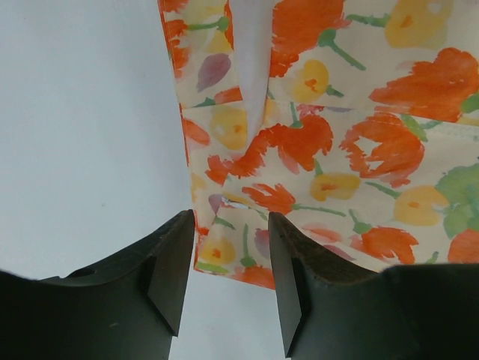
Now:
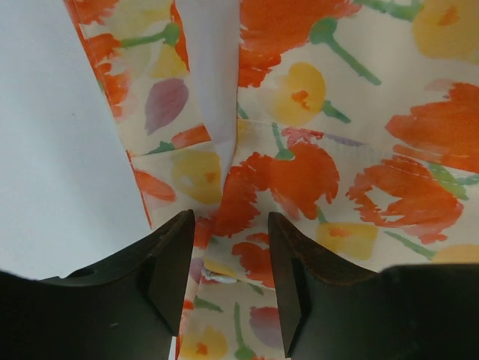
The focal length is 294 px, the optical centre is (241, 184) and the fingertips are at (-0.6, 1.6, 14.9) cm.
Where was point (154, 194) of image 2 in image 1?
[194, 138]
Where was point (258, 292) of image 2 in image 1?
[263, 217]
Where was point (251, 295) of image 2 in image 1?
[258, 219]
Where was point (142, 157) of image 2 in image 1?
[190, 109]
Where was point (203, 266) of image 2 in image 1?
[222, 196]
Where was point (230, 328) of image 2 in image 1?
[239, 242]
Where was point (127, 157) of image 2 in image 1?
[179, 108]
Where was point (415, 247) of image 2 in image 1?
[386, 190]
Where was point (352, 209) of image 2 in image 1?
[343, 157]
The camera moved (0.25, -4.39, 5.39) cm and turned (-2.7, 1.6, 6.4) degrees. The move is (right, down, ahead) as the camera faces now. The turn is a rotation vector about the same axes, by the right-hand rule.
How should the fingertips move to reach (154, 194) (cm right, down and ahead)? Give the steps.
Same point in image 1: (194, 138)
Lens distortion: small
With the camera's turn undone = (194, 138) rotated by (2.7, -1.6, -6.4) degrees = (179, 130)
Parallax in y = 130 - 194 = -64 px
Pixels from centre = 130 - 184 = -54 px
Depth = (focal length · move down - pixels from centre · move ahead) / parallax = (294 · (-4.39) - (-54) · 5.39) / (-64) = (-1290.66 - (-291.06)) / (-64) = -999.6 / (-64) = 15.6 cm
Right of the camera = (x - centre x) · depth / focal length = (154 - 241) · 15.6 / 294 = -4.6 cm
Down from the camera = (y - centre y) · depth / focal length = (194 - 184) · 15.6 / 294 = 0.5 cm
Offset = (right, down, depth) - fingertips = (-4.6, 0.5, 15.6) - (-0.6, 1.6, 14.9) = (-4.0, -1.1, 0.7) cm
Between the fingers? maybe
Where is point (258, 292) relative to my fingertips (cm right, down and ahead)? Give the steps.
Same point in image 1: (263, 217)
Lens distortion: small
With the camera's turn undone = (263, 217) rotated by (2.7, -1.6, -6.4) degrees = (257, 201)
Parallax in y = 201 - 292 = -91 px
Pixels from centre = 201 - 184 = 17 px
Depth = (focal length · move down - pixels from centre · move ahead) / parallax = (294 · (-4.39) - 17 · 5.39) / (-91) = (-1290.66 - 91.63) / (-91) = -1382.29 / (-91) = 15.2 cm
Right of the camera = (x - centre x) · depth / focal length = (258 - 241) · 15.2 / 294 = 0.9 cm
Down from the camera = (y - centre y) · depth / focal length = (292 - 184) · 15.2 / 294 = 5.6 cm
Offset = (right, down, depth) - fingertips = (0.9, 5.6, 15.2) - (-0.6, 1.6, 14.9) = (1.5, 4.0, 0.3) cm
Between the fingers? no
